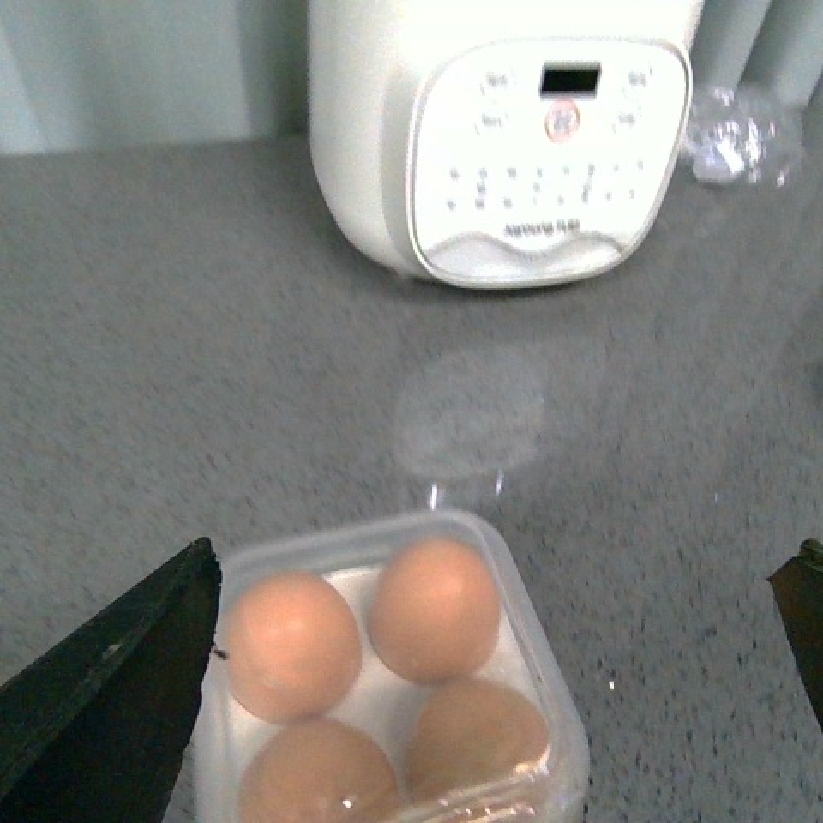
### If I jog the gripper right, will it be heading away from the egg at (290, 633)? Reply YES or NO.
YES

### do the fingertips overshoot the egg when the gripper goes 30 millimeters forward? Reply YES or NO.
NO

